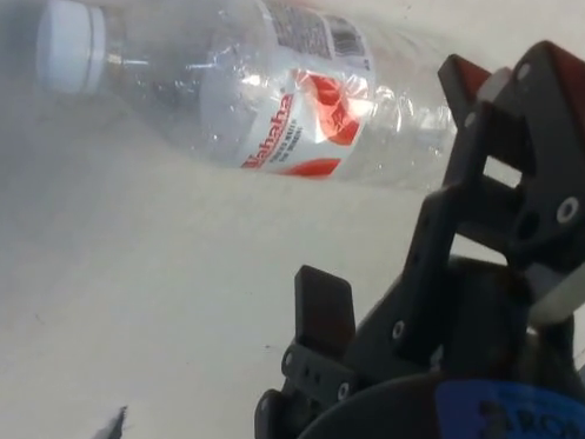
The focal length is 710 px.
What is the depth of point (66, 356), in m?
0.422
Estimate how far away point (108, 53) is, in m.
0.254
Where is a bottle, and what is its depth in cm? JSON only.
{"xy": [264, 82], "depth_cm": 26.5}
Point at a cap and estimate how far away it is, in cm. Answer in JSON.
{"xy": [72, 27], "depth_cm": 24.7}
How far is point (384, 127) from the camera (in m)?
0.298
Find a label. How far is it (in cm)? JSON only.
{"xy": [307, 127], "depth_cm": 28.2}
